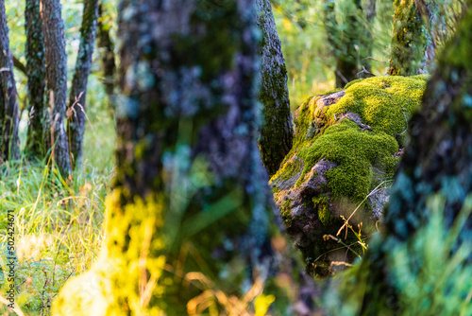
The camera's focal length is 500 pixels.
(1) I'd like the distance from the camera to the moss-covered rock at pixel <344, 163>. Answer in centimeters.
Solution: 238.9 centimeters
